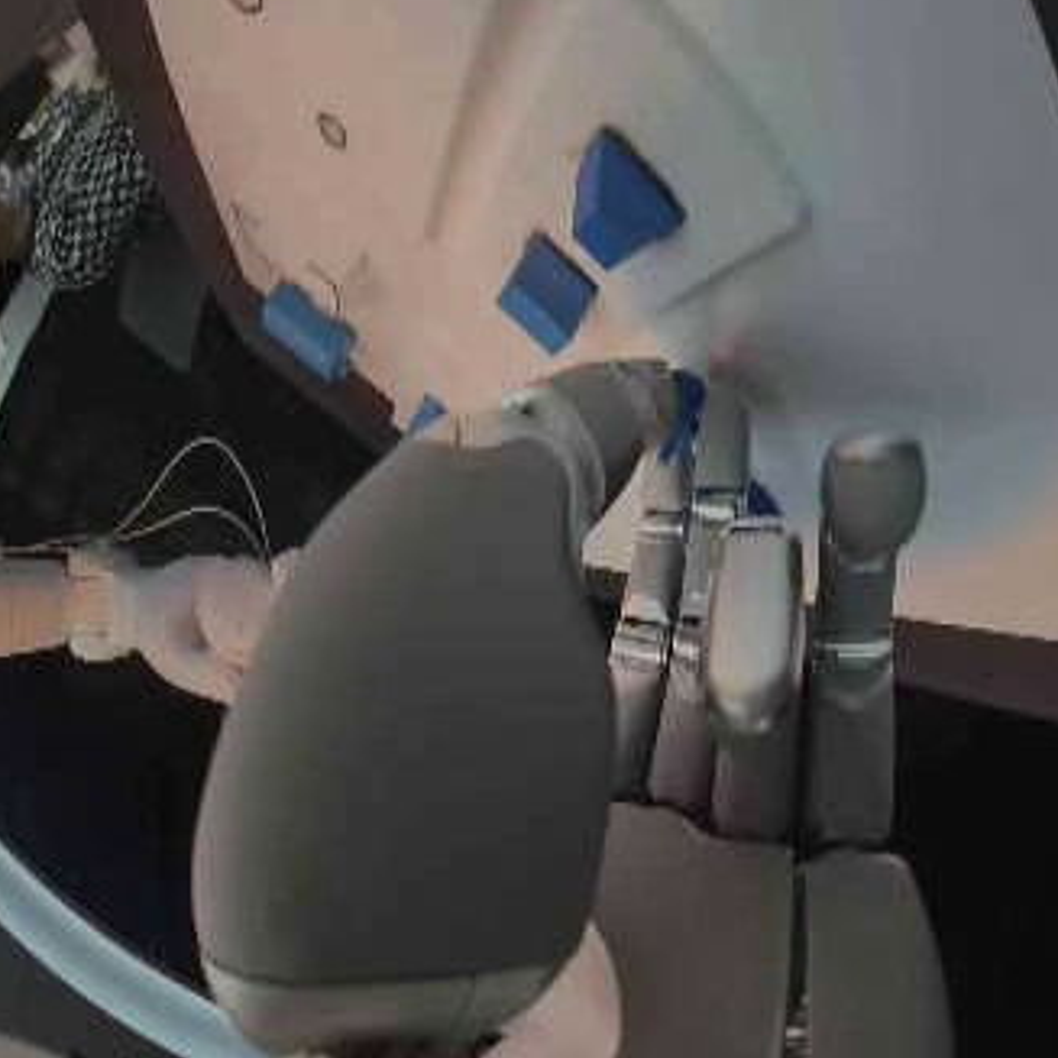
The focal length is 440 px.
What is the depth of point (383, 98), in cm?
9.0
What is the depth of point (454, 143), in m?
0.097
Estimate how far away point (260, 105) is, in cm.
10.6
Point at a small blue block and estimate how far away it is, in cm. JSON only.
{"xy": [619, 205], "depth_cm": 7.5}
